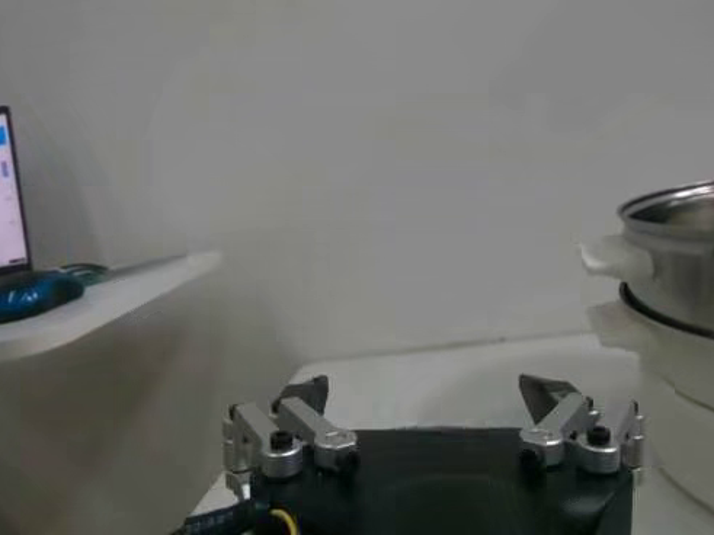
Say whether the point at (418,73) sits closer to the lens than the point at (277,365) does. Reply YES or NO. -> YES.
Is it the case that the point at (467,249) lies farther from the camera than the point at (21,330)? Reply YES or NO. -> YES.
The point at (681,140) from the point at (21,330), distance? -> 776 mm.
